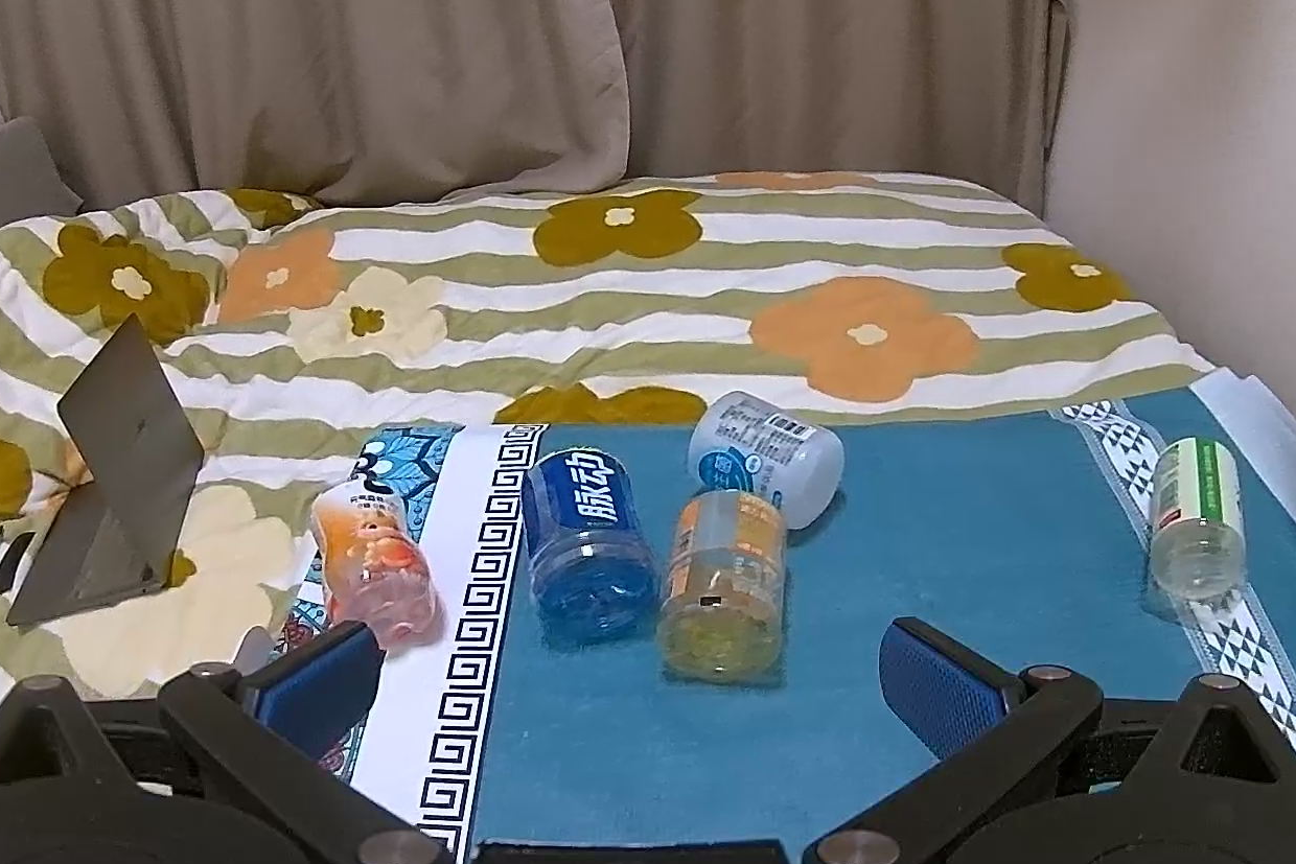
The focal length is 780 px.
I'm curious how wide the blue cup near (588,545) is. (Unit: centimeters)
5.7
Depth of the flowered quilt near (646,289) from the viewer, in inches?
41.2
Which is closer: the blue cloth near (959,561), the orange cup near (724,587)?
orange cup
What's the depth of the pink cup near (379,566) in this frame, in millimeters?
370
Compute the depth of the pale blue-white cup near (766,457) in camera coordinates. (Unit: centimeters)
42.1
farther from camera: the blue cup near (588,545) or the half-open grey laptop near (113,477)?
half-open grey laptop
